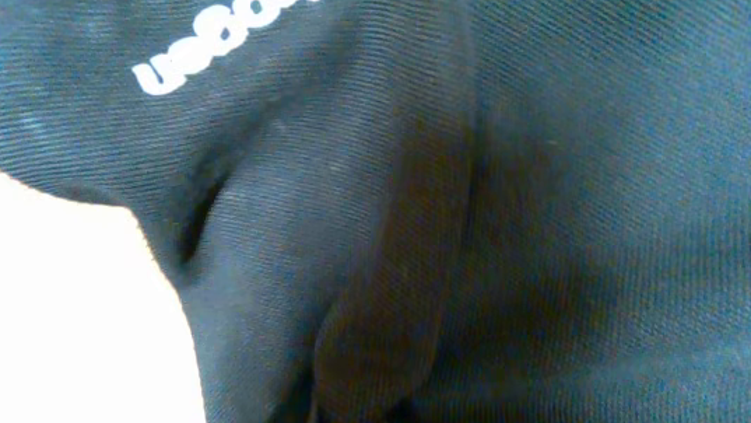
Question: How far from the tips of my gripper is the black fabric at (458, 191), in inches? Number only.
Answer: 1.9

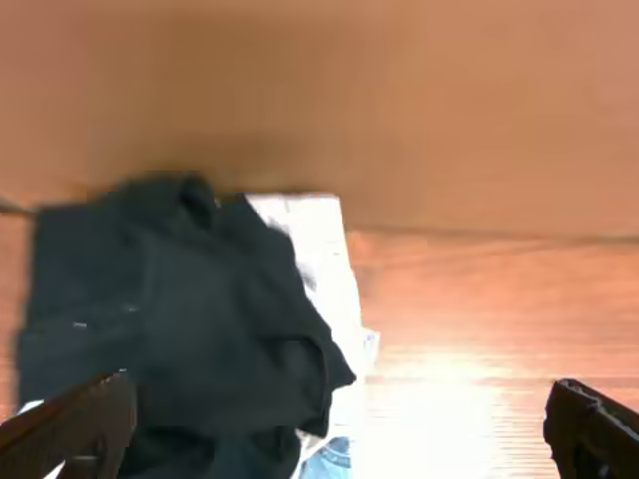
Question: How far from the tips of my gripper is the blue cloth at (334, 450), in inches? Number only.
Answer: 11.4

